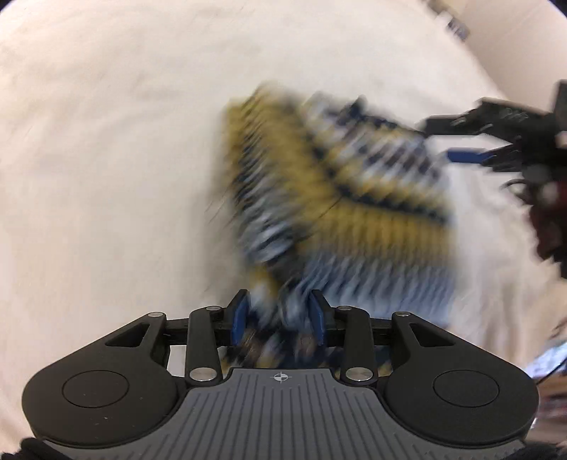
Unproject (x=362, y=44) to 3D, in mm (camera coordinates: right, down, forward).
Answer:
(112, -266, 276)

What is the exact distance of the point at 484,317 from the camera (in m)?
0.22

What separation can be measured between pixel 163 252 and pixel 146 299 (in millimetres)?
27

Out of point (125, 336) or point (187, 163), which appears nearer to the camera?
point (125, 336)

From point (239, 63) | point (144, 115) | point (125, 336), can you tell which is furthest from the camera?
point (239, 63)

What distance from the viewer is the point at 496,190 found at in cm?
30.4

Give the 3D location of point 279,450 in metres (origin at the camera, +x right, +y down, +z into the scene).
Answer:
(0.000, 0.041, 0.038)

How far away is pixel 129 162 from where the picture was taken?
0.442ft

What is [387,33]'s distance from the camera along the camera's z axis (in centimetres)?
34.0

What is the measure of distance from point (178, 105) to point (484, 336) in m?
0.36

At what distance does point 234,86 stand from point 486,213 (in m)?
0.33

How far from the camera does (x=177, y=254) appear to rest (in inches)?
5.16

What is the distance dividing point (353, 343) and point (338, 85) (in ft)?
0.76

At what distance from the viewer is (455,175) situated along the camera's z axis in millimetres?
254

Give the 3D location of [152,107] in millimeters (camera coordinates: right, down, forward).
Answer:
(-88, -90, 149)

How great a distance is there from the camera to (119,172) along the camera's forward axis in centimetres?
13.1

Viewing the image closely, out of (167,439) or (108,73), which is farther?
(108,73)

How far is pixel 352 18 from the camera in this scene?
0.31 metres

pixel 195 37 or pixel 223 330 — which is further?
pixel 195 37

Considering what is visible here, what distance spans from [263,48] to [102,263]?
22.0 cm

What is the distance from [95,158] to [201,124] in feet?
0.24

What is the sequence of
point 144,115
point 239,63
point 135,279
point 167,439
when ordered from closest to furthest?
point 167,439, point 135,279, point 144,115, point 239,63

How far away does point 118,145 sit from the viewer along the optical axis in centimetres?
13.4
